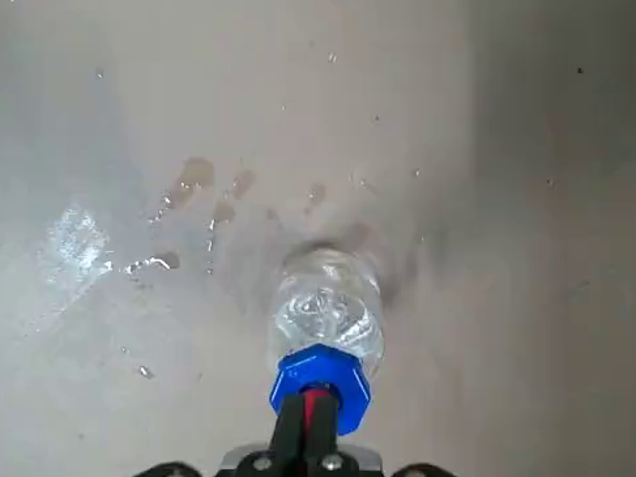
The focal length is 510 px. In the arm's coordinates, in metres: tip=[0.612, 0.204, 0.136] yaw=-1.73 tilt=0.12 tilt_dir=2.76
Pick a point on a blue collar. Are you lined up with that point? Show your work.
Blue collar: pixel (320, 378)
Spot straight below the gripper: (317, 385)
Gap right in the picture ≈ 0.001 m
Gap up in the picture ≈ 0.003 m
Picture right, in the arm's axes = (cos(yaw), sin(yaw)) = (cos(-1.73), sin(-1.73)) = (-0.159, -0.987)
Picture up, in the arm's axes = (-sin(yaw), cos(yaw)) = (0.987, -0.159)
Move = gap right × picture right + gap up × picture up = 0.001 × (-0.159, -0.987) + 0.003 × (0.987, -0.159) = (0.003, -0.001) m
Target = tip + move = (0.612, 0.204) + (0.003, -0.001) = (0.615, 0.203) m
Length of the move = √(0.003² + (-0.001)²) = 0.003 m
Lined up (within 0.02 m)? 0.003 < 0.02, so yes
